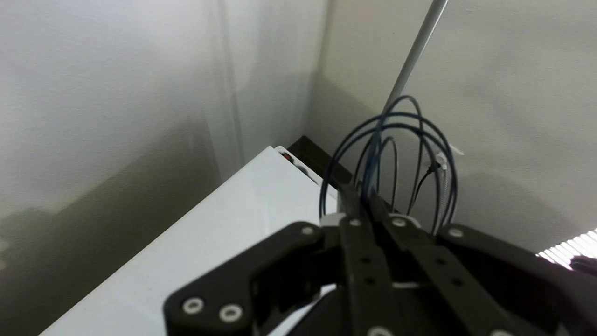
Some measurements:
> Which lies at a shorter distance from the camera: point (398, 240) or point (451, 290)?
Point (451, 290)
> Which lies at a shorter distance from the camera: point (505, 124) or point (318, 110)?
Point (505, 124)
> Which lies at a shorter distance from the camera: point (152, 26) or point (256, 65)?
Point (152, 26)
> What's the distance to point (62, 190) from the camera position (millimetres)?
601 mm
